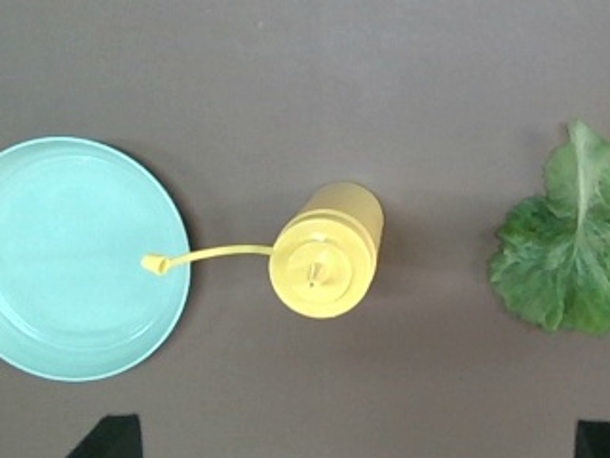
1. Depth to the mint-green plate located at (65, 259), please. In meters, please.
approx. 0.640 meters
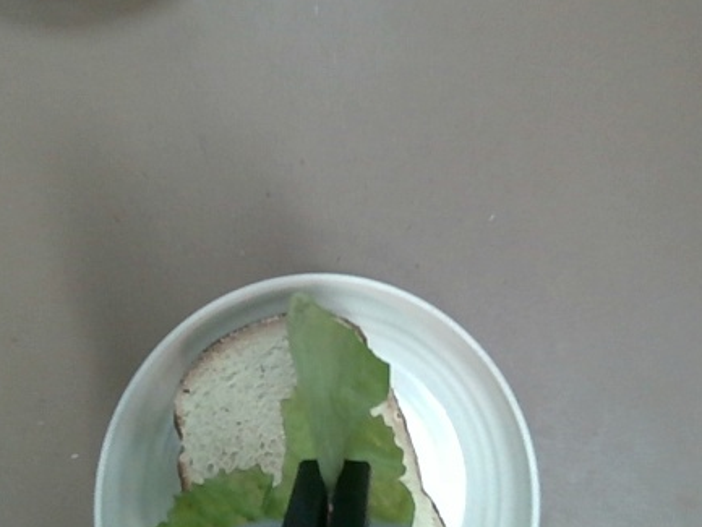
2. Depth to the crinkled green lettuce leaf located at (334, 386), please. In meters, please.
approx. 0.158 meters
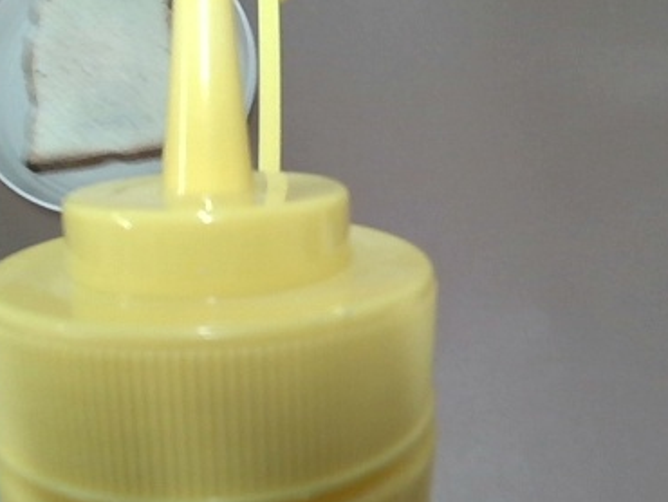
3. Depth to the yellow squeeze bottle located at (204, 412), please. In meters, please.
approx. 0.070 meters
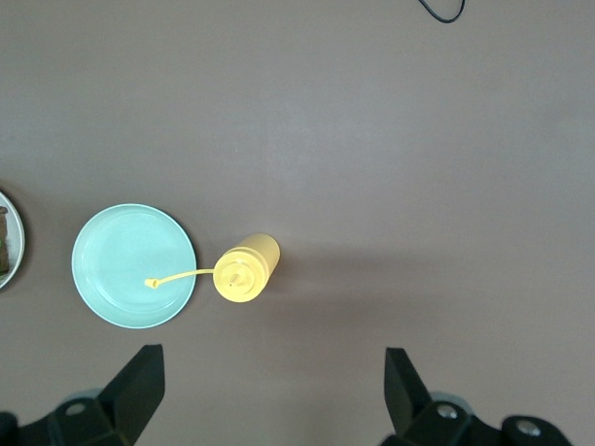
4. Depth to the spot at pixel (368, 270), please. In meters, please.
approx. 0.598 meters
